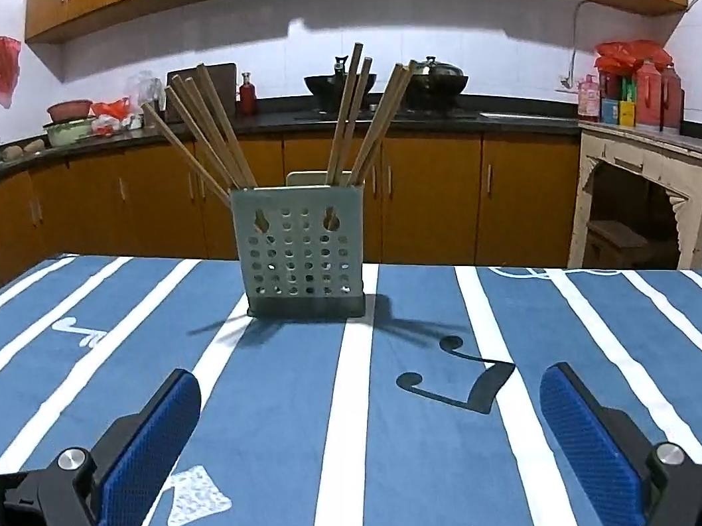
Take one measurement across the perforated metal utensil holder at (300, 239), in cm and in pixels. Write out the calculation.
Physical size ≈ 13.0 cm
Edges: (237, 247), (362, 245)
Apparent size = √((362 − 237)² + (247 − 245)²) = 125 px
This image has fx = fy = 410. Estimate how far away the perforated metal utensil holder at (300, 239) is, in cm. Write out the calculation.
Distance = focal length × physical size ÷ apparent size = 410 × 13.0 ÷ 125 = 42.6 cm
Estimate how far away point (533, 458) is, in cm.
24.6
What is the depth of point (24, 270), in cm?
131.7
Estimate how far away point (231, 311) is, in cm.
44.7
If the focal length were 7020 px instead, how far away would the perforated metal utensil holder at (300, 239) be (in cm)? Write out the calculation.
Distance = focal length × physical size ÷ apparent size = 7020 × 13.0 ÷ 125 = 730.1 cm
